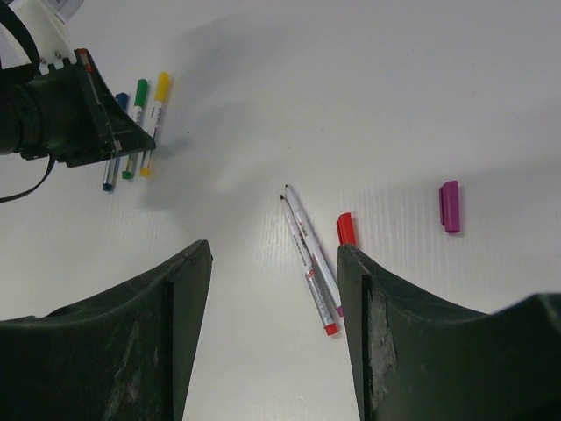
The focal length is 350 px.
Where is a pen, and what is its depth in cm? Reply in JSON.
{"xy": [330, 326], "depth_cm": 28.0}
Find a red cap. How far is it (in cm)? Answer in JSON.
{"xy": [345, 228], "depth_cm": 29.7}
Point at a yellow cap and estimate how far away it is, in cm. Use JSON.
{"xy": [162, 79], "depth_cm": 44.3}
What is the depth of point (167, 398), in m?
0.093
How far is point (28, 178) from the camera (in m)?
0.485
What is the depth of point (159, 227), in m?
0.377
